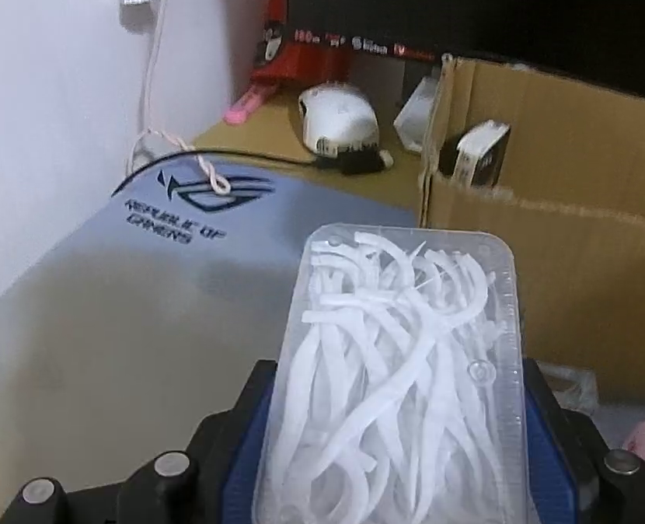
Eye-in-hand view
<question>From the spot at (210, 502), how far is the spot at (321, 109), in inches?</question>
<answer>approximately 13.8 in</answer>
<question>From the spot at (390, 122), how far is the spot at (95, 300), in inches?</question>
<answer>approximately 12.0 in</answer>
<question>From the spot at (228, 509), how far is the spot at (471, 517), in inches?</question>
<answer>approximately 1.8 in</answer>
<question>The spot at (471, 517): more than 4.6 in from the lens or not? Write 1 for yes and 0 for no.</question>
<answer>0</answer>
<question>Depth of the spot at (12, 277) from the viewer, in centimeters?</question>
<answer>approximately 29.9 cm</answer>
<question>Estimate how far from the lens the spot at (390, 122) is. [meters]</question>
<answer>approximately 0.435 m</answer>
